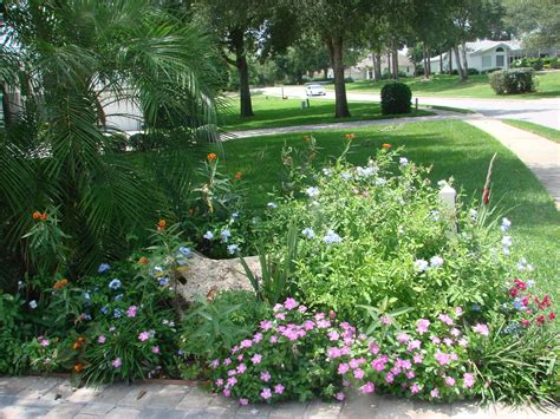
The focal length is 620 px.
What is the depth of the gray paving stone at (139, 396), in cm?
357.4
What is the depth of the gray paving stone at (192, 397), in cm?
348.6
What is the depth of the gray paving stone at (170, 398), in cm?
355.1
